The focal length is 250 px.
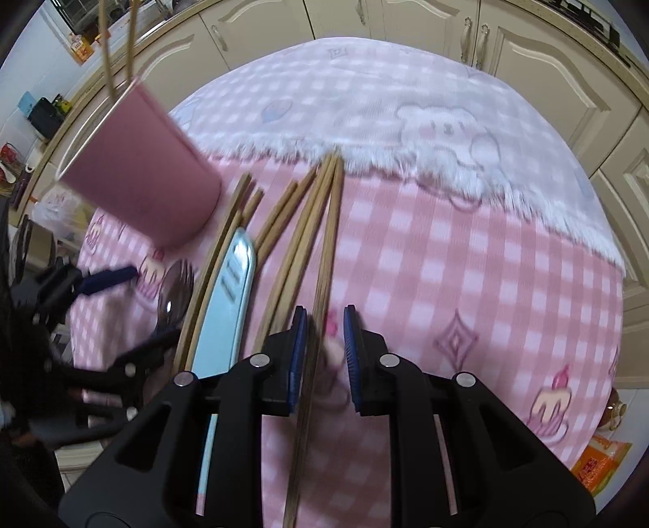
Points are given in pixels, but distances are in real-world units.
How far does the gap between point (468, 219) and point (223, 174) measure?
18.0cm

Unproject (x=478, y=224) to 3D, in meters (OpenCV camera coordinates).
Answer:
(0.090, -0.015, 0.129)

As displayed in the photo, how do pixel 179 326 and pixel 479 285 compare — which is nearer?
pixel 479 285

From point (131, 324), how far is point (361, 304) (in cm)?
18.6

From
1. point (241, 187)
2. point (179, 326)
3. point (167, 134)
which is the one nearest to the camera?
point (167, 134)

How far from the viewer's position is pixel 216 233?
154mm

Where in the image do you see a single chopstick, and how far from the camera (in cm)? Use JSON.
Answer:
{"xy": [325, 260], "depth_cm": 14.0}

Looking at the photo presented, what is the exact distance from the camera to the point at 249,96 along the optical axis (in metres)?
0.216

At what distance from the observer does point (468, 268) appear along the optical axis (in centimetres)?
12.3

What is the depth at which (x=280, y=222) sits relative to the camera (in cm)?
15.3

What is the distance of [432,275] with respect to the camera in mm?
126

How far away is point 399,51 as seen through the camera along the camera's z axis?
19.9 cm

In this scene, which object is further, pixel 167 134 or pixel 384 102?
pixel 384 102

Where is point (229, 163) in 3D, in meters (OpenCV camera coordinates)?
(-0.080, -0.070, 0.185)

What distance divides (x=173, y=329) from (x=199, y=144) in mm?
168

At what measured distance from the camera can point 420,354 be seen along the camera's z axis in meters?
0.114

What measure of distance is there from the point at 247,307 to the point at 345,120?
5.92 inches

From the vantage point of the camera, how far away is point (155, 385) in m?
0.134
